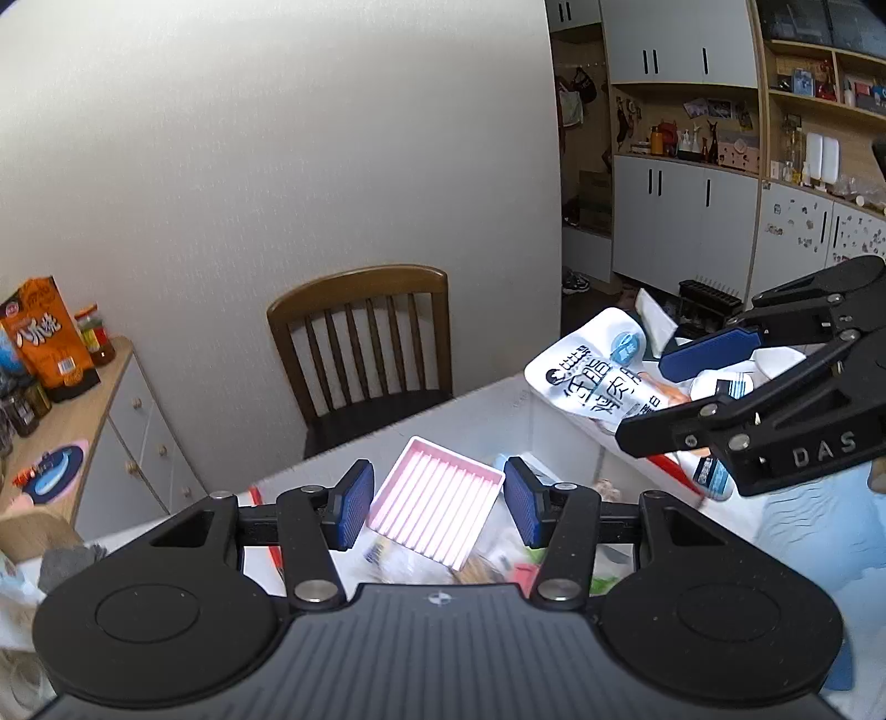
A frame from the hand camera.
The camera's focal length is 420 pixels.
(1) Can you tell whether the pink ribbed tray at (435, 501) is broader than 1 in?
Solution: Yes
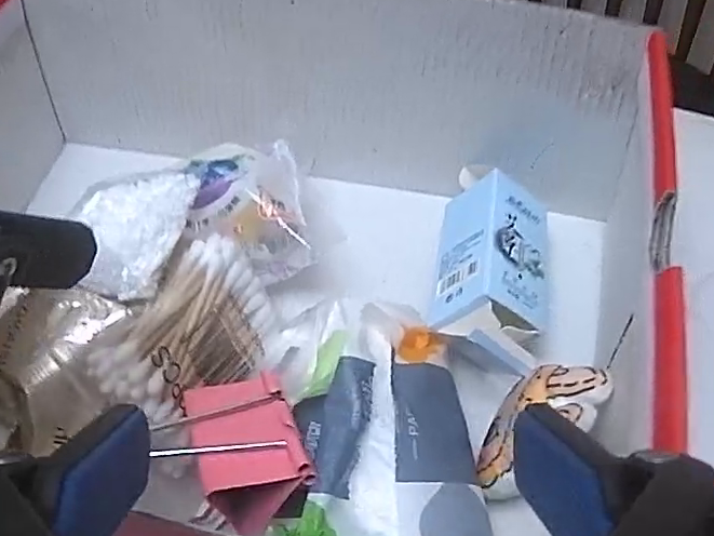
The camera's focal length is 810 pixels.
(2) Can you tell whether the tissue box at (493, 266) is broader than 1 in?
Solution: Yes
